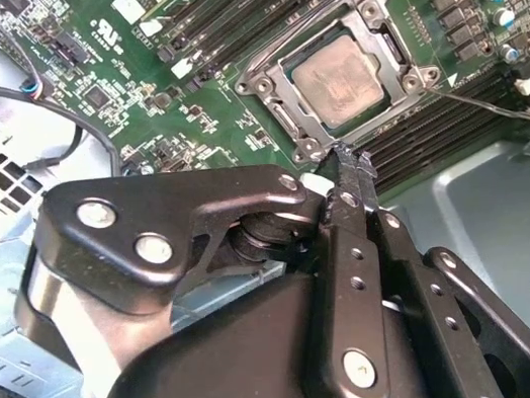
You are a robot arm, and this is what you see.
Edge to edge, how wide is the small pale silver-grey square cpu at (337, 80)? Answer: 0.042 meters
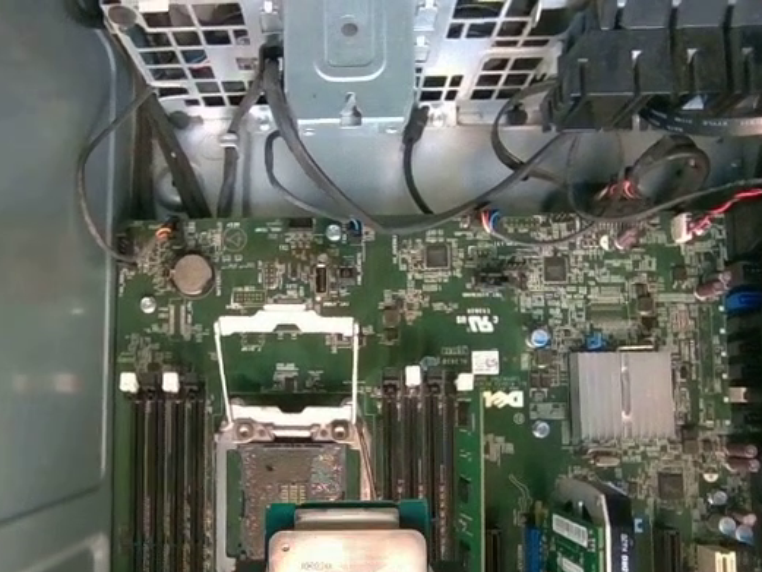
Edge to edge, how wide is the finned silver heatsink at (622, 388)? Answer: 0.047 meters
